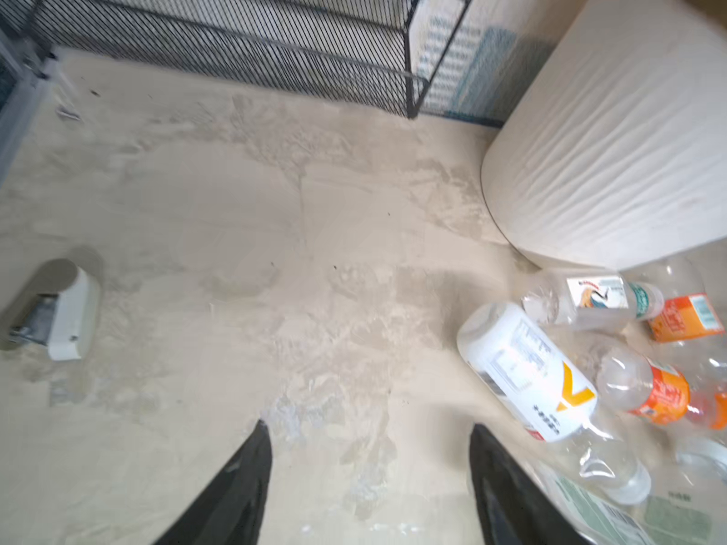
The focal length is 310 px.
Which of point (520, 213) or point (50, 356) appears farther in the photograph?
point (520, 213)

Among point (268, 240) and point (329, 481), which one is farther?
point (268, 240)

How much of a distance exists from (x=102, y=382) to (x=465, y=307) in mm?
318

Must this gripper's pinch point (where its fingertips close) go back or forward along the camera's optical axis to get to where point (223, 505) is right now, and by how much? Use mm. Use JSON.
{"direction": "back", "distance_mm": 31}

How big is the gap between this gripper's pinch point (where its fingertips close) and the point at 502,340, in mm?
184

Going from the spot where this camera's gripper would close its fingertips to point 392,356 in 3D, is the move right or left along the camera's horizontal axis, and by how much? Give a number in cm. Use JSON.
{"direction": "right", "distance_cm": 2.6}

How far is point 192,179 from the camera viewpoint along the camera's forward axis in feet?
1.006

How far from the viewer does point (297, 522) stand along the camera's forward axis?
0.230 meters

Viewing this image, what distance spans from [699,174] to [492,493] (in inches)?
10.47

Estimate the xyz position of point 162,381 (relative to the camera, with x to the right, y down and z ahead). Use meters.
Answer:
(-0.155, 0.079, 0.242)

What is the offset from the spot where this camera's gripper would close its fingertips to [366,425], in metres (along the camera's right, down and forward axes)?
(0.001, 0.073, 0.167)

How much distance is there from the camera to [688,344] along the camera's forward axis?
327mm

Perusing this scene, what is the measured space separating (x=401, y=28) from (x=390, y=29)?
1.1 centimetres

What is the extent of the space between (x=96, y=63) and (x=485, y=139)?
1.555ft

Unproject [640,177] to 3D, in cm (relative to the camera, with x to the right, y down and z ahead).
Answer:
(21.6, -6.9, 23.1)

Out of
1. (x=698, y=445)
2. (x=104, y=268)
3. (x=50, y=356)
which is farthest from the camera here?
(x=698, y=445)

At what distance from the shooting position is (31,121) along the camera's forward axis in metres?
0.293

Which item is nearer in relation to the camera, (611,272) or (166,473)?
(166,473)

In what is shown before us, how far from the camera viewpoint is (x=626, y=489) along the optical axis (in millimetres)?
255

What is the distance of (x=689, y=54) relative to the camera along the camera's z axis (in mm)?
177

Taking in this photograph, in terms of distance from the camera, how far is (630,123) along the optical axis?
0.217 m

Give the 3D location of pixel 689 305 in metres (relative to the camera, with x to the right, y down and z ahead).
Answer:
(0.355, 0.033, 0.326)

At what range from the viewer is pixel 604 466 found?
25.5cm

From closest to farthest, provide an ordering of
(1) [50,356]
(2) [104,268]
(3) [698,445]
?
(1) [50,356], (2) [104,268], (3) [698,445]

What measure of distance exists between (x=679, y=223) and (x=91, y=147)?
53.2cm

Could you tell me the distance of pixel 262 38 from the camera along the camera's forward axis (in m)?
0.335

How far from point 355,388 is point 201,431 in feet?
0.398
